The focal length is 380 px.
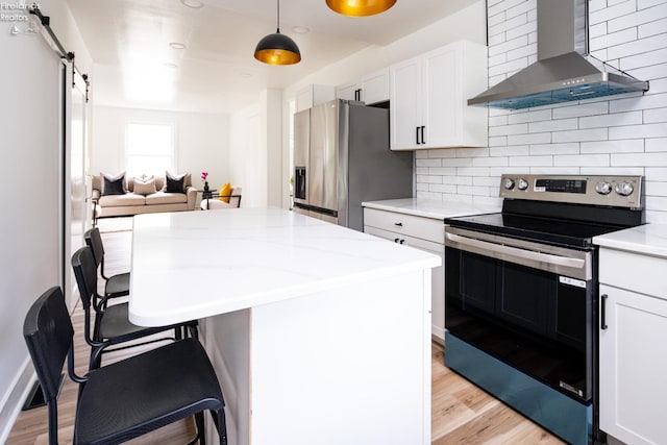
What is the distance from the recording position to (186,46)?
4.25 meters

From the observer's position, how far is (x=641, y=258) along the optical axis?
4.59 feet

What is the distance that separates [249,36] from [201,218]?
261cm

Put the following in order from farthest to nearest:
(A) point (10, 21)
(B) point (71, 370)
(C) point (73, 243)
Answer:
1. (C) point (73, 243)
2. (A) point (10, 21)
3. (B) point (71, 370)

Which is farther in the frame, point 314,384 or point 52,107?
point 52,107

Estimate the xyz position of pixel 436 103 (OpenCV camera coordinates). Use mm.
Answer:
(753, -872, 2771)

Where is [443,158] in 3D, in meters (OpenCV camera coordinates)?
(0.92, -0.53, 3.16)

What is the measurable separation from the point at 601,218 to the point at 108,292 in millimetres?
2606

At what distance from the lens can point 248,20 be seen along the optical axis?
11.5 feet

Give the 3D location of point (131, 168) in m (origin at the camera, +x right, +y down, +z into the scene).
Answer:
(-5.00, -1.34, 9.37)

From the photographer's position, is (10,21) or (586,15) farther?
(586,15)

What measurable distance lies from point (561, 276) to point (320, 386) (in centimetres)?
117

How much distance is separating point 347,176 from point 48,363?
2.52 metres

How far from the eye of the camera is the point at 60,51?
2.60 metres

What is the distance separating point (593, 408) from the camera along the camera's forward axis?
1.58 metres

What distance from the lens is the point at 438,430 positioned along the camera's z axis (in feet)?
5.72

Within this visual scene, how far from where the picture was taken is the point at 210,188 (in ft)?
34.2

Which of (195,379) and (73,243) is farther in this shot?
(73,243)

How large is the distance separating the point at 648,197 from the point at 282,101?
5331 mm

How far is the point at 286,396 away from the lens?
1019 millimetres

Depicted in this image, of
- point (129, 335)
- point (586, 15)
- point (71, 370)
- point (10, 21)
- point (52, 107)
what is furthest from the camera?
point (52, 107)

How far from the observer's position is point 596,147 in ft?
6.84

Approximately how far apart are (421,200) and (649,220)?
162 cm
